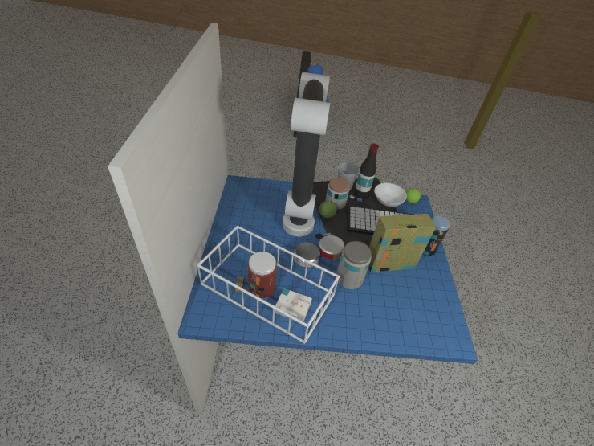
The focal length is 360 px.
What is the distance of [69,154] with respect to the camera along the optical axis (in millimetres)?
2508

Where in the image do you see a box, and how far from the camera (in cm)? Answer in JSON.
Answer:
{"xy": [400, 241], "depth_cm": 107.7}

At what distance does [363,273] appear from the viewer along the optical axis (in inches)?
41.88

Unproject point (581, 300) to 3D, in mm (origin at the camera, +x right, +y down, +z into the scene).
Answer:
(1588, 430, 1966)

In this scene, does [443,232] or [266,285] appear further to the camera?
[443,232]

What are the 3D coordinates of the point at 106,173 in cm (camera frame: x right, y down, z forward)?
(-125.7, -32.2, 239.6)

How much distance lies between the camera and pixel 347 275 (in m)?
1.067

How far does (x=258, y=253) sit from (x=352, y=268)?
0.911ft

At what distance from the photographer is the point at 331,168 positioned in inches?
104.28

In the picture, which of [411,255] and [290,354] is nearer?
[411,255]

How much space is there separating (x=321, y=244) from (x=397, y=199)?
43.5cm

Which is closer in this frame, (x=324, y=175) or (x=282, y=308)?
(x=282, y=308)

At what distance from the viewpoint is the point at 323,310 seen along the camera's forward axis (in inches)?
41.10

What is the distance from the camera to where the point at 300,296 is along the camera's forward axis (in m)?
1.048

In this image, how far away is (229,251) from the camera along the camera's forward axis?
115.8 centimetres

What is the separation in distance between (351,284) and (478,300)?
1173mm

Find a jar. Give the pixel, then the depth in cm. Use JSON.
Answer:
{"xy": [437, 235], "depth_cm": 115.9}

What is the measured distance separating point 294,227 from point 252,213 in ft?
0.600

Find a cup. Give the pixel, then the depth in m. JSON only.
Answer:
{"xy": [347, 169], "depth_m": 1.452}

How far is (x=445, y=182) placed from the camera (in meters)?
2.645
